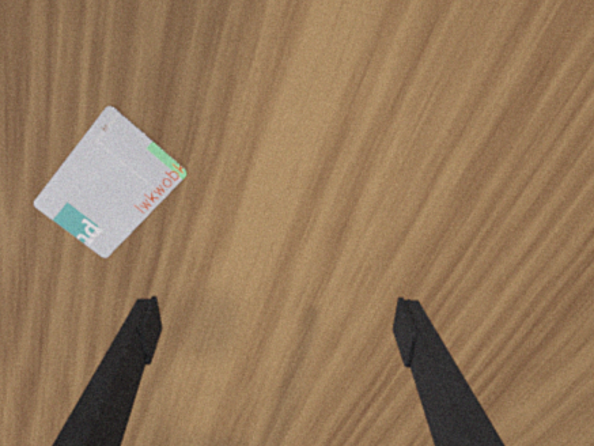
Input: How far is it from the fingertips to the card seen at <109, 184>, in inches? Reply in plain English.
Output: Straight-line range from the fingertips to the card seen at <109, 184>: 5.4 inches.
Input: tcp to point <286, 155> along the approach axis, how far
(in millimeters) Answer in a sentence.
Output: Only counting the approach direction, point <286, 155> is forward of the fingertip plane by 92 millimeters.
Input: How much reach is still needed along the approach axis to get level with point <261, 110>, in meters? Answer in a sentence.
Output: The along-axis distance from the fingertips to point <261, 110> works out to 0.094 meters.
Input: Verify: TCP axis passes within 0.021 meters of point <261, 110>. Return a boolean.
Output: false
